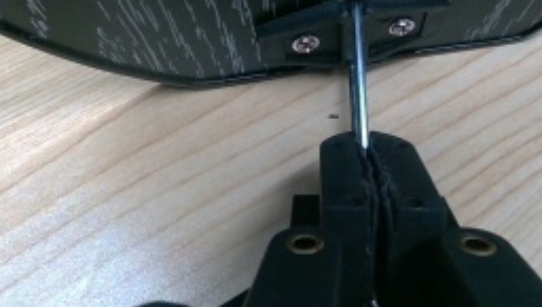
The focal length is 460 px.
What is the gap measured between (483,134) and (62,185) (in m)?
0.11

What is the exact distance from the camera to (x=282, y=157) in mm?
120

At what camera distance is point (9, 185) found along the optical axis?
4.87 inches

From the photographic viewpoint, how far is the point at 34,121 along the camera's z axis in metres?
0.13

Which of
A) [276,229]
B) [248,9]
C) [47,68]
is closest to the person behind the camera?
[248,9]

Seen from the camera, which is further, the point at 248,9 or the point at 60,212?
the point at 60,212

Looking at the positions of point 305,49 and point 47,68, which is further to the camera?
point 47,68

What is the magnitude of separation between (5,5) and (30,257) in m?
0.06

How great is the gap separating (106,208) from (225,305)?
0.06 meters

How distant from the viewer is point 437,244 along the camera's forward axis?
0.230 ft

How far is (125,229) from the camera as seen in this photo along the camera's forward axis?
0.11 meters

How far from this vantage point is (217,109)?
130mm

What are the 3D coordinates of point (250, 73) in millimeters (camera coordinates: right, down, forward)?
(-5, -22, 129)

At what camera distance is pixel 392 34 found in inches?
3.83

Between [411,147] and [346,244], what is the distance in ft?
0.09

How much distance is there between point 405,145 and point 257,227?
41 millimetres

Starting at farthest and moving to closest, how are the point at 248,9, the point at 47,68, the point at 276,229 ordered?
the point at 47,68 → the point at 276,229 → the point at 248,9

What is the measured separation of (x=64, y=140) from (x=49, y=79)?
0.94 inches

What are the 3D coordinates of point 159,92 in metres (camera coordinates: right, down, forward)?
(-0.031, -0.018, 0.135)

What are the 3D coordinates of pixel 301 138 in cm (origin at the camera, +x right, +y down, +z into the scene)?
(0.8, -0.4, 12.2)

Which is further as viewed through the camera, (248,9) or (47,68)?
(47,68)

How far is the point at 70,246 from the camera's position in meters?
0.11

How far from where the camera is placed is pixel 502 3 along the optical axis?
105mm
